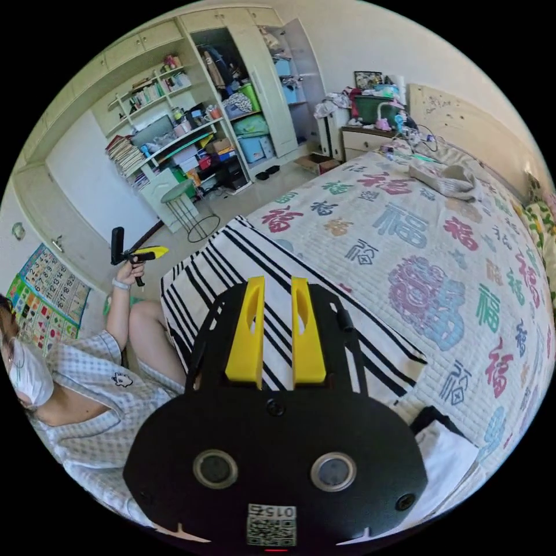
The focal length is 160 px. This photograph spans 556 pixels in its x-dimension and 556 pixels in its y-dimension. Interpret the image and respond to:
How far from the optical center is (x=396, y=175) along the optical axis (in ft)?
1.51

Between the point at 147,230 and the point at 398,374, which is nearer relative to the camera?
the point at 398,374

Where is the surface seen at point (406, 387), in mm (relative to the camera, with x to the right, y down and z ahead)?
(194, 158, 166)

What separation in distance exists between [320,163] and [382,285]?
1.60 m

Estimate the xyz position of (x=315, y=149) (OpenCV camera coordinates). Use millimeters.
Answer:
(572, -1973, 1919)

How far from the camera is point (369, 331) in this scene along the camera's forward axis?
0.23 m

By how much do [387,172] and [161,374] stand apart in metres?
1.12

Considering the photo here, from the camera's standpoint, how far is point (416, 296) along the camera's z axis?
227mm

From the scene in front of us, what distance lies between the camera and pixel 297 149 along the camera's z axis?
5.865ft

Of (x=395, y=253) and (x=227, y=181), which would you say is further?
(x=227, y=181)

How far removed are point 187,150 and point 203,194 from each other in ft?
2.27

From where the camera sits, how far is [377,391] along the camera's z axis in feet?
0.59

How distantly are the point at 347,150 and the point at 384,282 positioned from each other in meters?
1.63

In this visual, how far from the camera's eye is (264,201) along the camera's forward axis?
1.40m

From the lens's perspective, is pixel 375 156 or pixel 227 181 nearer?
pixel 375 156

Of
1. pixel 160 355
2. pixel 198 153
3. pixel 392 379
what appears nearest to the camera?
pixel 392 379

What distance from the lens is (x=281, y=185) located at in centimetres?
151.8

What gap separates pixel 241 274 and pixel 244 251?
75mm

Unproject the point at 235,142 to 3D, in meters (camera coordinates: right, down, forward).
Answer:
(-0.448, -1.477, 1.320)

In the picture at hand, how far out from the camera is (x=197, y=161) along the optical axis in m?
1.45

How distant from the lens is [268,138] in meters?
1.55

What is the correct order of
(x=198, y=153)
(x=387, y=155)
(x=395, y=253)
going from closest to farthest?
(x=395, y=253) < (x=387, y=155) < (x=198, y=153)

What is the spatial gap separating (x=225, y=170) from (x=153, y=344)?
182.1cm
